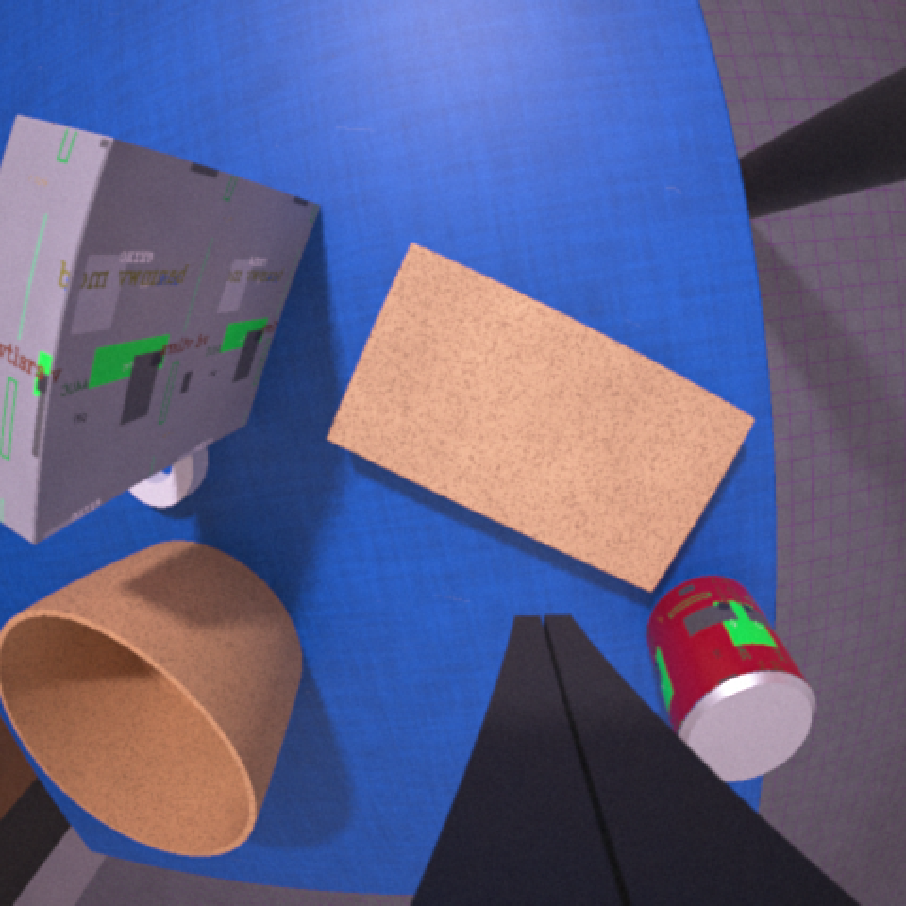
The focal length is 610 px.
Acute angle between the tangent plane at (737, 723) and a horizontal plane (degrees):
0°
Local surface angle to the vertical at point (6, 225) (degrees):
90°
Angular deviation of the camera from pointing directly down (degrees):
17°
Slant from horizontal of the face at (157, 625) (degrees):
85°
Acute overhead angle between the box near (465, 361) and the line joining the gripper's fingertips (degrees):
26°
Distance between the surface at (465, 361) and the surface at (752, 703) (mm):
215 mm
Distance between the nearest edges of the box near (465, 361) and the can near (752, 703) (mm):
25 mm
